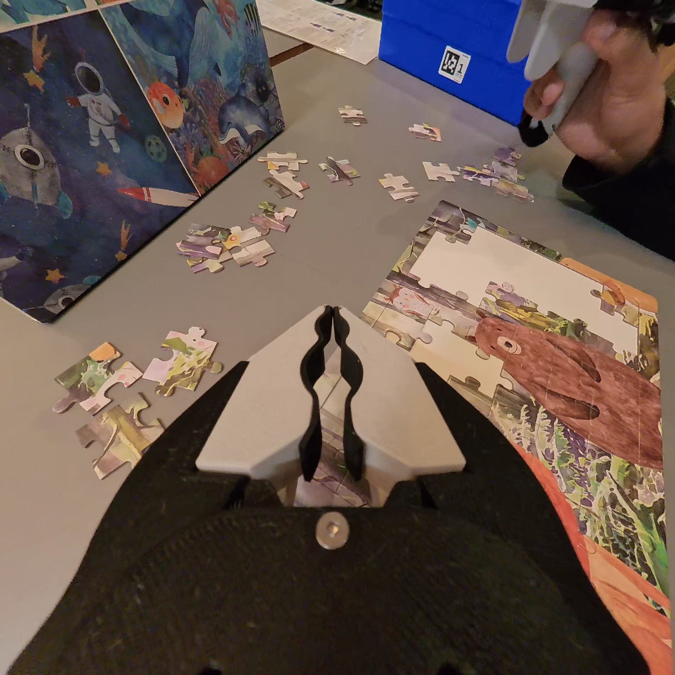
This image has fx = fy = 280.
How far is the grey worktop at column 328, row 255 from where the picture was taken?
23.7 cm.
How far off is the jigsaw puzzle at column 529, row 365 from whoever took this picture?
20.7 cm.
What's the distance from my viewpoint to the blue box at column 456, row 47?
39.0 cm.
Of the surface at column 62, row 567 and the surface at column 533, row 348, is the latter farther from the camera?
Yes.
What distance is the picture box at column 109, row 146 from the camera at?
18.2 cm.
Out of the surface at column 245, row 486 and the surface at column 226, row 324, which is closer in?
The surface at column 245, row 486.
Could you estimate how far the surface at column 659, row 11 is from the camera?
18.2 cm.
